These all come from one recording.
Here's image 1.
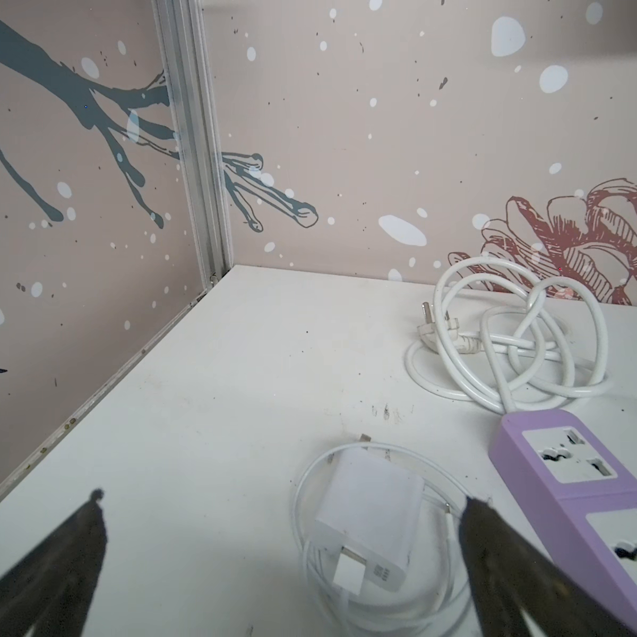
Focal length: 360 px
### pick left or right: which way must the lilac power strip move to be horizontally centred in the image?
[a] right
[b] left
[b]

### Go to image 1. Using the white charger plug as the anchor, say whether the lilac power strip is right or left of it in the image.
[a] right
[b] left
[a]

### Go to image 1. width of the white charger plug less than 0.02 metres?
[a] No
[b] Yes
[a]

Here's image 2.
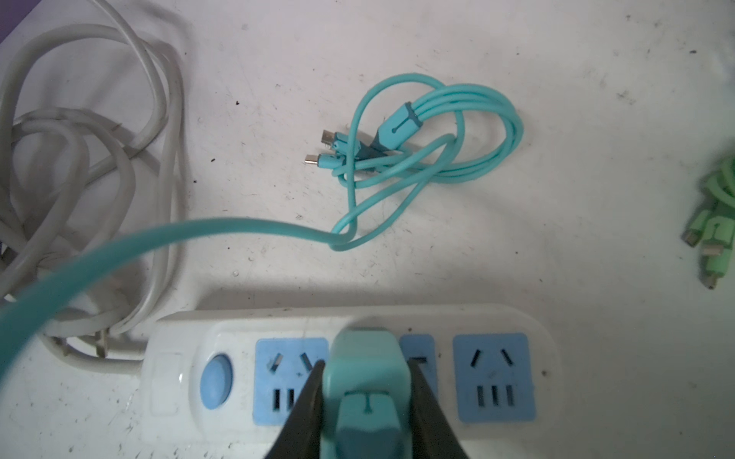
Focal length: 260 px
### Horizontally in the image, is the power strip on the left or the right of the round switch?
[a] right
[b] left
[a]

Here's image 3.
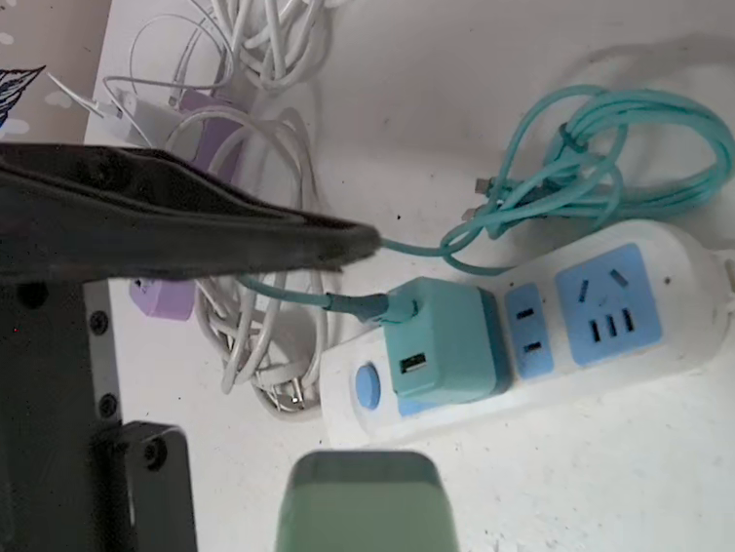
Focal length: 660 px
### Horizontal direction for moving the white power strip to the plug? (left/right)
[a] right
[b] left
[b]

